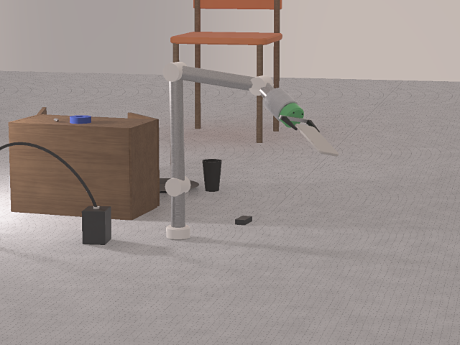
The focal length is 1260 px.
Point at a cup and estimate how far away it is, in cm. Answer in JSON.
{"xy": [212, 174], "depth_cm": 439.2}
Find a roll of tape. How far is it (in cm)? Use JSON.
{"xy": [80, 119], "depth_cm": 397.8}
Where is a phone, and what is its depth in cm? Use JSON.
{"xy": [317, 140], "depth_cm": 341.3}
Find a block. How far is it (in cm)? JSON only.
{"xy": [243, 220], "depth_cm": 386.2}
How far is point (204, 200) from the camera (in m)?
4.248
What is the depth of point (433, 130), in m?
5.958
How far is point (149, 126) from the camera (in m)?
4.029
